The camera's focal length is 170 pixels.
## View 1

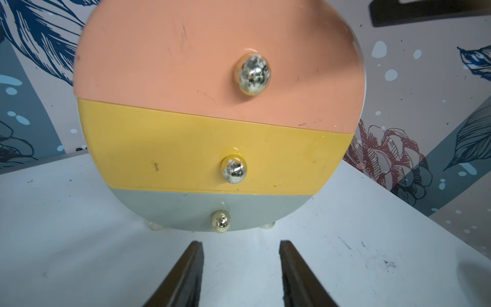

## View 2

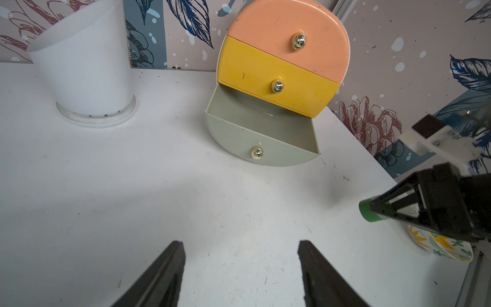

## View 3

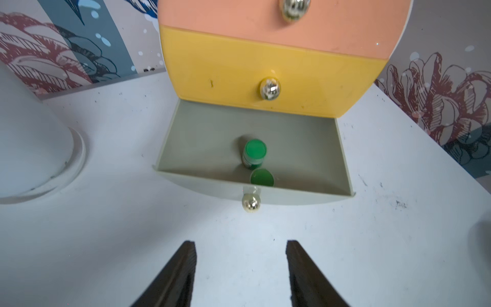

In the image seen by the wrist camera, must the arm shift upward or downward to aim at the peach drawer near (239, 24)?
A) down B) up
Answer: B) up
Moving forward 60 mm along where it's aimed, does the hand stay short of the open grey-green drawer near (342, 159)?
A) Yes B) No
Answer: A) Yes
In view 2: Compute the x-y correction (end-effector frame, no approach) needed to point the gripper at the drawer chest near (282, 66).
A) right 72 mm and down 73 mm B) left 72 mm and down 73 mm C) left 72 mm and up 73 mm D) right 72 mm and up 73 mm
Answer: D) right 72 mm and up 73 mm
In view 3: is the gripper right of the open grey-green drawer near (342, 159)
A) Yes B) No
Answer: B) No
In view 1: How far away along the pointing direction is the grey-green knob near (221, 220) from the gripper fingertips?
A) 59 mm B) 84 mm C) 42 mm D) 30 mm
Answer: A) 59 mm
